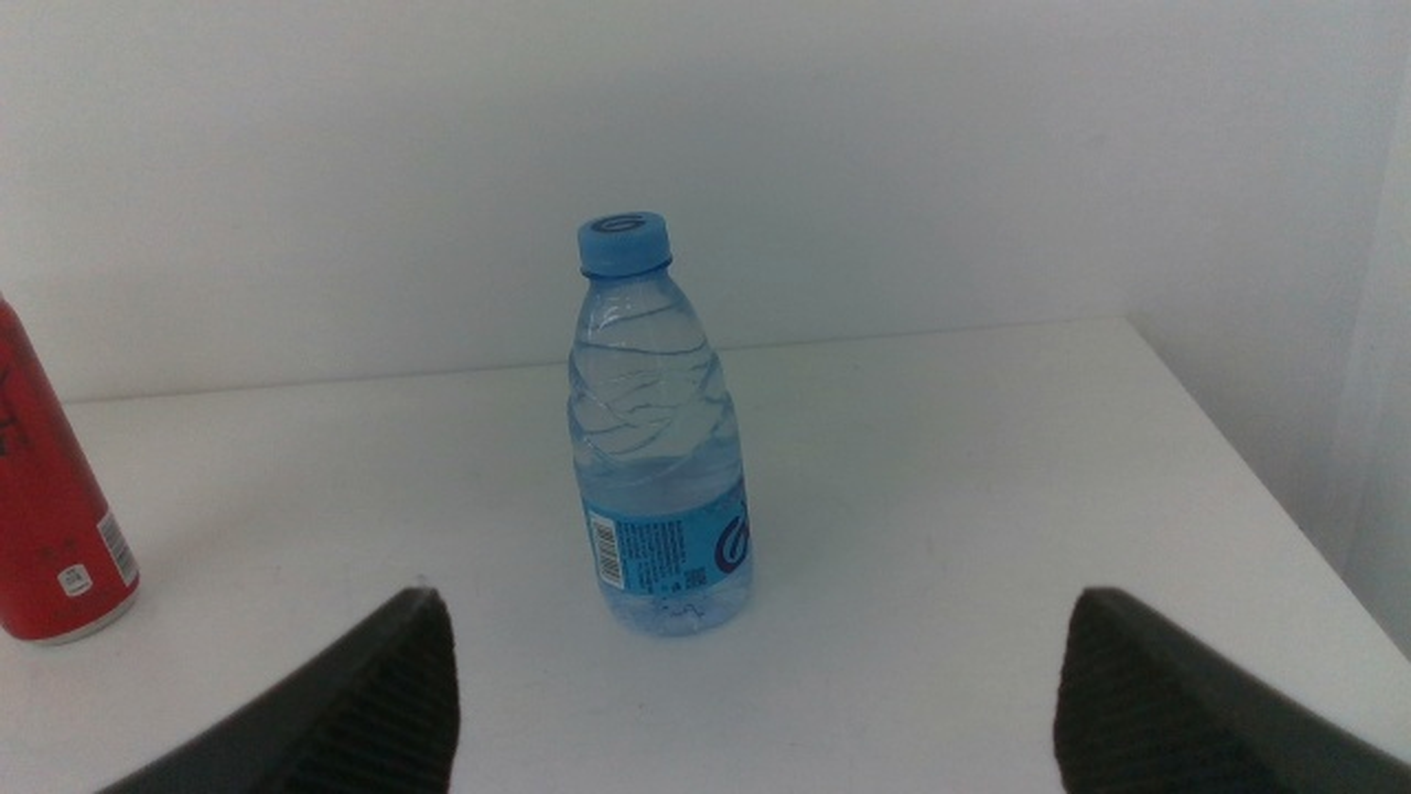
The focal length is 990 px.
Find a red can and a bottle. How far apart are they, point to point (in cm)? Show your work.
Red can: at (67, 554), depth: about 43.0 cm
Bottle: at (653, 428), depth: about 35.4 cm
Offset in the image plane: about 26.1 cm
Depth offset = 43.0 - 35.4 = 7.6 cm
Total distance = sqrt(offset in the image plane^2 + depth offset^2) = sqrt(26.1^2 + 7.6^2) = 27.2 cm
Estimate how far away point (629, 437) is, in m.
0.355
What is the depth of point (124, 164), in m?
0.615
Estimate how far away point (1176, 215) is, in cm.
60.1
